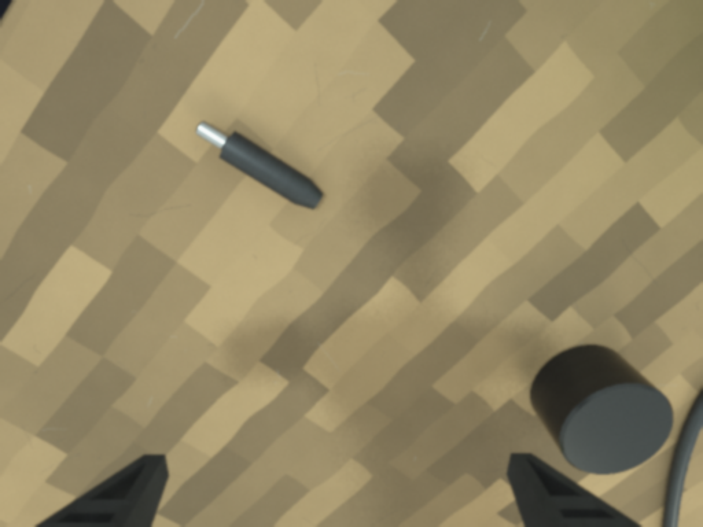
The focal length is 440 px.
how far away is the cylinder at (600, 409) from the camera in this shot
Options: 173 mm | 249 mm | 84 mm | 121 mm
173 mm
Distance from camera: which is greater, the point at (496, 50) or the point at (89, 404)?
Options: the point at (89, 404) | the point at (496, 50)
the point at (89, 404)
What's the camera depth reading for the point at (400, 125)?
Options: 246 mm | 159 mm
159 mm
The point at (253, 63) and the point at (659, 277): which of them is farther from the lens?
Options: the point at (659, 277) | the point at (253, 63)
the point at (659, 277)
If I'm looking through this camera, how far away is the plug at (262, 166)?
Options: 257 mm | 89 mm | 152 mm
152 mm
Please report the distance between the lens and the point at (220, 165).
Options: 86 mm | 161 mm
161 mm
